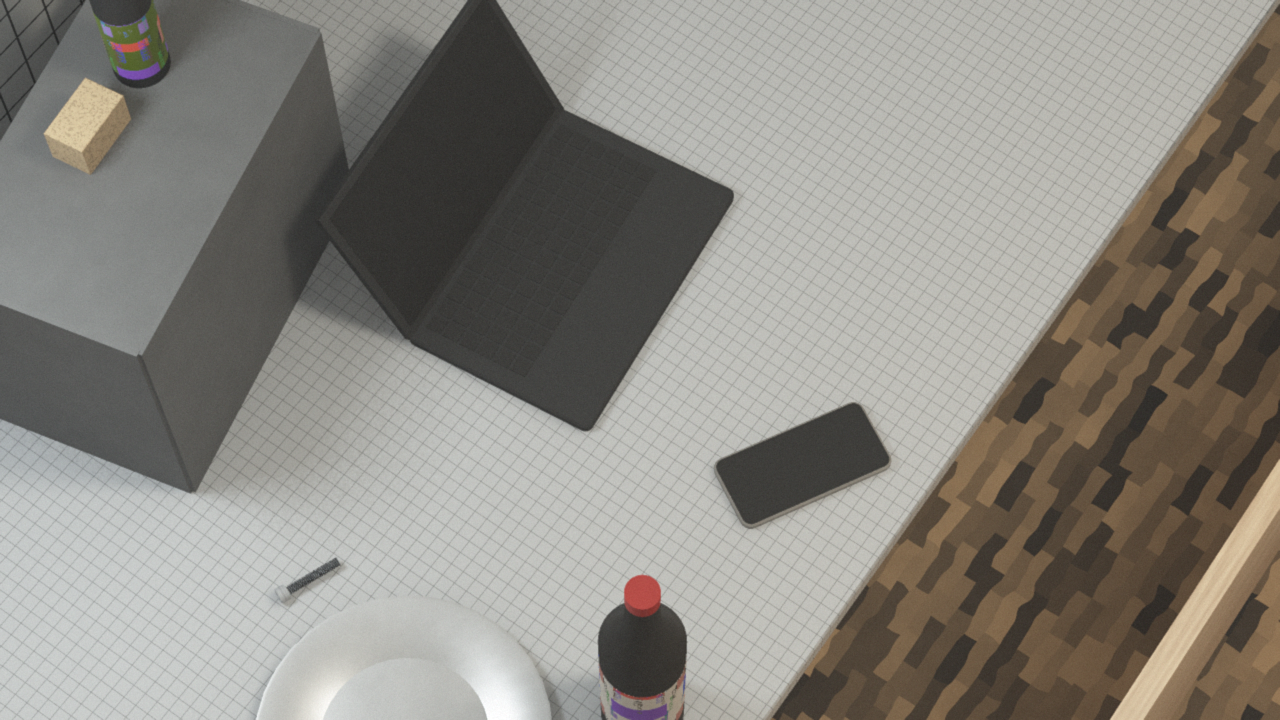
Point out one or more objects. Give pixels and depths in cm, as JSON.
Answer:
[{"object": "box", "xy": [87, 126], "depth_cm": 224.1}, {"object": "bottle", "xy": [642, 657], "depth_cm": 215.2}]

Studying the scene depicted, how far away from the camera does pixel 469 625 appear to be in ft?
7.80

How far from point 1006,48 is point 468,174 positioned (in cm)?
58.2

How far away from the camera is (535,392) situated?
248.5 centimetres

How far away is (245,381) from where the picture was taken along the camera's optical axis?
2.48 metres

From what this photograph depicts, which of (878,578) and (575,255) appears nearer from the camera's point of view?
(575,255)

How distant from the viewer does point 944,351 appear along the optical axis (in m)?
2.52

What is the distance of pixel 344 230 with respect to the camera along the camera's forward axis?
2408 millimetres

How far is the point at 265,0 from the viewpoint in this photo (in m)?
2.70

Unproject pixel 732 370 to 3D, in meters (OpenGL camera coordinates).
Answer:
(0.090, -0.010, -2.509)

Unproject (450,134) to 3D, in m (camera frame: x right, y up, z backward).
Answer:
(-0.183, 0.218, -2.498)

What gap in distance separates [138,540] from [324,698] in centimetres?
24.2

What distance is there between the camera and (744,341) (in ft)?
8.28

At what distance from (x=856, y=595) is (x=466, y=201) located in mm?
542

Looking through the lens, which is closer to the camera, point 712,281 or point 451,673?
point 451,673

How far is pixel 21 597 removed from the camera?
2.40m

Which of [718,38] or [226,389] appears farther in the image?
[718,38]

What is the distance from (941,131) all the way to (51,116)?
0.89 meters
